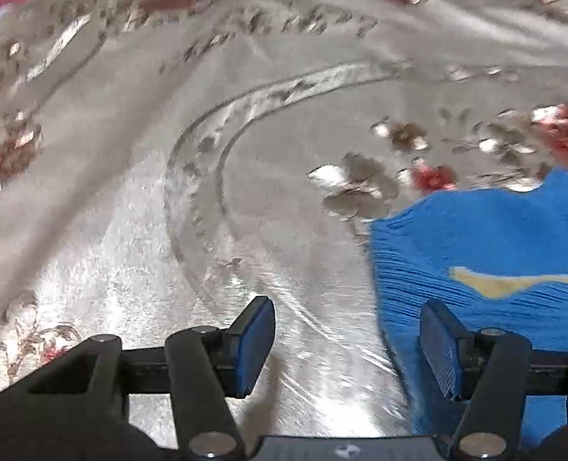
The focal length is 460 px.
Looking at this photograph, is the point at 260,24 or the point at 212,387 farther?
the point at 260,24

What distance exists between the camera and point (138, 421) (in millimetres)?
171

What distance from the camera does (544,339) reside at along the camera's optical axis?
0.16 metres

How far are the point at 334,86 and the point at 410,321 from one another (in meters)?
0.21

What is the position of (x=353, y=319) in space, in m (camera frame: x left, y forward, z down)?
(-0.031, 0.205, 0.040)

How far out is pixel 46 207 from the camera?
259mm

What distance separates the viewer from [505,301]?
0.18m

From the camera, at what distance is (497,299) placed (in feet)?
0.58

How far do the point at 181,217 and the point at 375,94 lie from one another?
18.0 cm

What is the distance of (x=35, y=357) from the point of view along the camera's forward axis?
0.19 m

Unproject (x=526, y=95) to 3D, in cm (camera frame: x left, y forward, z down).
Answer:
(-20.7, 34.6, -11.6)

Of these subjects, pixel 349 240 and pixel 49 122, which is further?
pixel 49 122

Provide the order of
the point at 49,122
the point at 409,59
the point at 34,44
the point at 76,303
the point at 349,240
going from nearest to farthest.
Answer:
the point at 76,303 < the point at 349,240 < the point at 49,122 < the point at 409,59 < the point at 34,44

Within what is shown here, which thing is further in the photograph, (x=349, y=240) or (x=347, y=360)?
(x=349, y=240)

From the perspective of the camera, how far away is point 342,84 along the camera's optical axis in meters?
0.34

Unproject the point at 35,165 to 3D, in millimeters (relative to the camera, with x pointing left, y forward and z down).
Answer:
(177, 289, -42)

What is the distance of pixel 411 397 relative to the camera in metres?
0.17

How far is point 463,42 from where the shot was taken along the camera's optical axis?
40.6cm

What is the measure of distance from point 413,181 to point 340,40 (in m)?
0.18

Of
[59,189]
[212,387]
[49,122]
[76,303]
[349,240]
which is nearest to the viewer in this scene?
[212,387]

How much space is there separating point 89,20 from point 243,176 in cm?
35.0

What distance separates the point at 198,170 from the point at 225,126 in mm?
44

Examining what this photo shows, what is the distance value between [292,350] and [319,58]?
25.9 cm
